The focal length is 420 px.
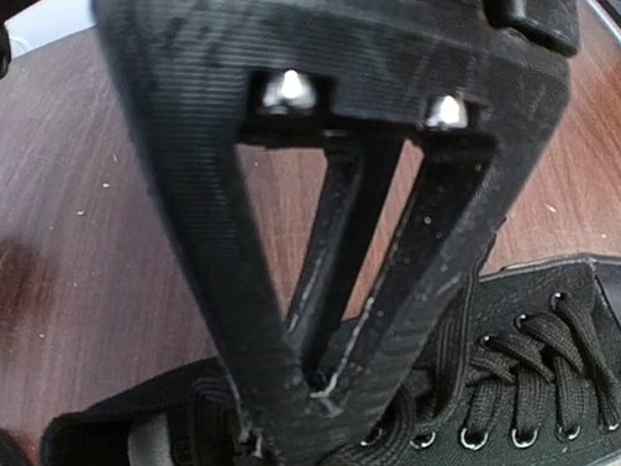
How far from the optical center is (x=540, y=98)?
0.167 feet

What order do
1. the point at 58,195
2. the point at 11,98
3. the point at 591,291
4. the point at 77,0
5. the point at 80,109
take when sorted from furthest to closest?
the point at 77,0 → the point at 11,98 → the point at 80,109 → the point at 58,195 → the point at 591,291

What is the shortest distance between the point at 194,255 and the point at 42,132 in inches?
13.74

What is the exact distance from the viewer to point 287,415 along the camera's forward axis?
0.07m

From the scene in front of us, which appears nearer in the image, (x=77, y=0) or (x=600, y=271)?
(x=600, y=271)

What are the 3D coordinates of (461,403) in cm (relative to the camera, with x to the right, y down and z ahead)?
(4.3, 4.9, 10.8)

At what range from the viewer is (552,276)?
140 millimetres

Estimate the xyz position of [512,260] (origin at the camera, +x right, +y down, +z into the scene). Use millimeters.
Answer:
(96, 13, 182)

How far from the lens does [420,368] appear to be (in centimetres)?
11.1

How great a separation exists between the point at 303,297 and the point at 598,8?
37.4 cm

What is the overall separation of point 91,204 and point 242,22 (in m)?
0.25

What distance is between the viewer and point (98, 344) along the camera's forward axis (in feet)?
0.65

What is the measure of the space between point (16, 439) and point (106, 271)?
0.379ft

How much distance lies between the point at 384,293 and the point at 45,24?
62.6cm

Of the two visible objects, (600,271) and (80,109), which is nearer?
(600,271)

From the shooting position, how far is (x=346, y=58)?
0.04m

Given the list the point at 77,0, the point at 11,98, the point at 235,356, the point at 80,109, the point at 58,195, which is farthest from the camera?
the point at 77,0

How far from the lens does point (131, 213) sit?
0.777 feet

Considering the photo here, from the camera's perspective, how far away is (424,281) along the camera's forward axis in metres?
0.06

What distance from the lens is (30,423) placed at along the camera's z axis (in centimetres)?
17.8

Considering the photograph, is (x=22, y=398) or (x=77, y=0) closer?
(x=22, y=398)

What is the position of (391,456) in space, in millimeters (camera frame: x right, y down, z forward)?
(20, 55, 91)

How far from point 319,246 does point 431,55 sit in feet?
0.18
